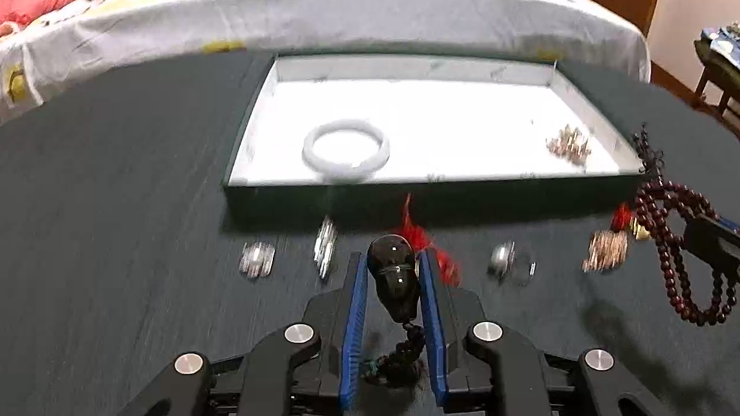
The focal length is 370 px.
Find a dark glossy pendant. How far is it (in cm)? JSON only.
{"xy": [394, 274], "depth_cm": 11.4}
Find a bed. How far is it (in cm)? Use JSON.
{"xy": [329, 11], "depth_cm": 52.9}
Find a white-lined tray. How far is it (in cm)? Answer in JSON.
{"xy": [585, 106], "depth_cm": 34.5}
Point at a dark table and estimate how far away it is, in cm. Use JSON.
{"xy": [90, 250], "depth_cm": 18.6}
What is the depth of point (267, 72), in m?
0.329
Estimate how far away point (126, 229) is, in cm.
20.5
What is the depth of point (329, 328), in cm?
8.3
